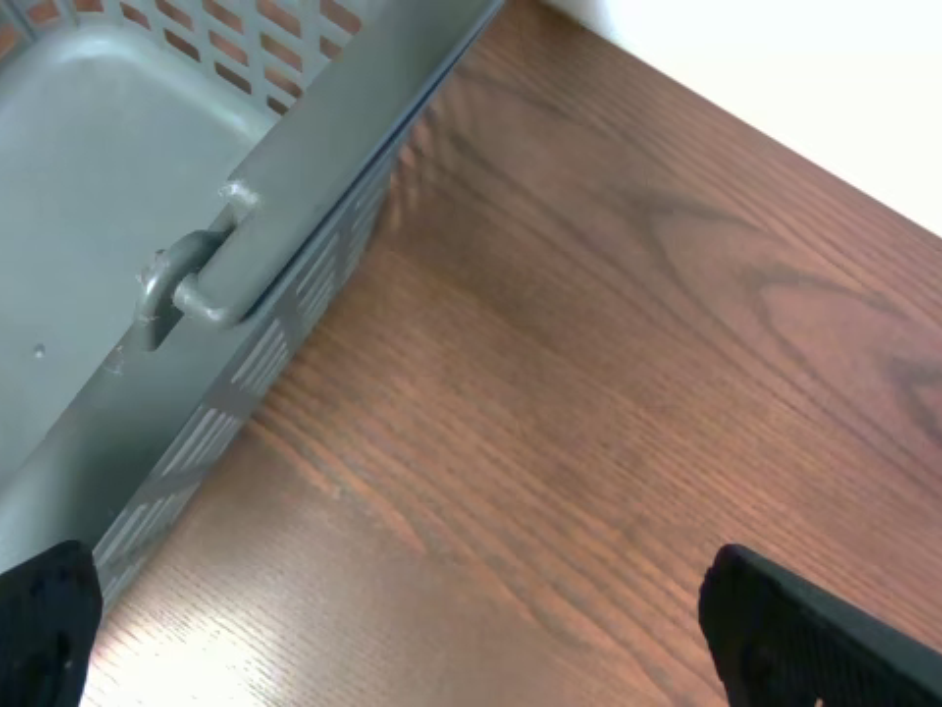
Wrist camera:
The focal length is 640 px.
Input: how far from the grey basket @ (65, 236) are the gripper tips right now
(in centimetres) Tell me briefly.
Output: My estimate: 35.8 cm.
